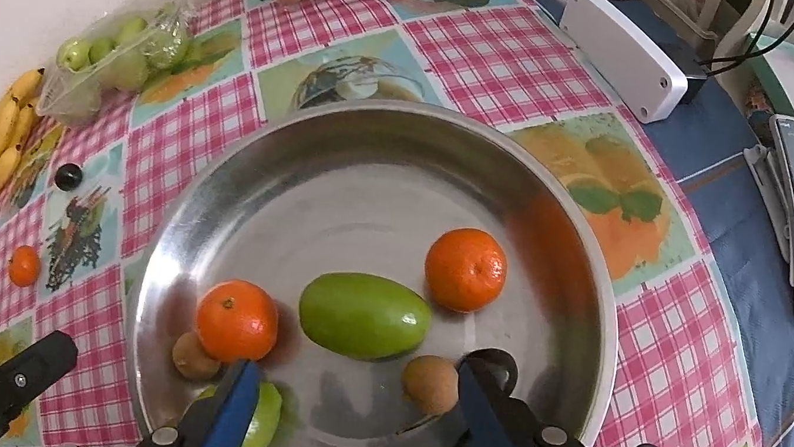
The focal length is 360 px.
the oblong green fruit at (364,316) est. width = 0.037 metres.
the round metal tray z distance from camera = 0.145 metres.
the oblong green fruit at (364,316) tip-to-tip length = 0.057 metres.
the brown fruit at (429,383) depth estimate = 0.141 metres.
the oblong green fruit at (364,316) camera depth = 0.145 metres.
